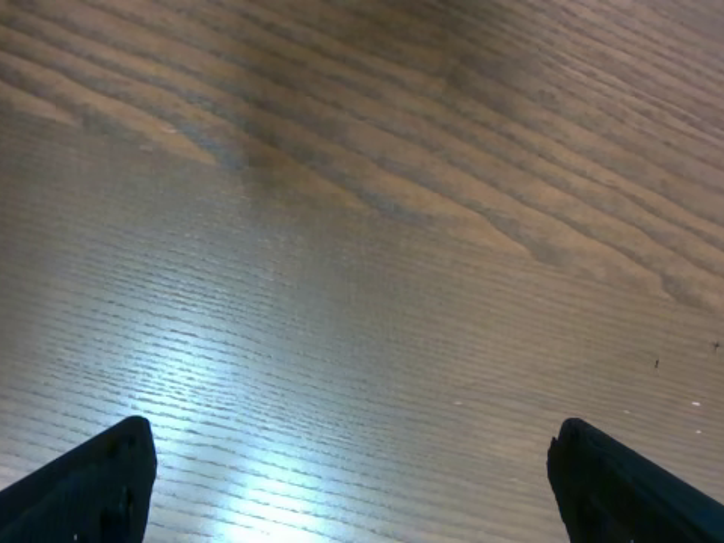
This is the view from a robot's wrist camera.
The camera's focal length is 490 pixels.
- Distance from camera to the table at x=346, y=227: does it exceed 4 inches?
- Yep
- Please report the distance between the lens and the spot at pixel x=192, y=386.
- Approx. 9.3 inches
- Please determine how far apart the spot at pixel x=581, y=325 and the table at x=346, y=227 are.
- Approx. 5.5 inches
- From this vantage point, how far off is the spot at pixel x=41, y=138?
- Approx. 8.2 inches
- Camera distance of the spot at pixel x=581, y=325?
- Approx. 10.6 inches
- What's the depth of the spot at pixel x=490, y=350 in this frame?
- Approx. 10.3 inches
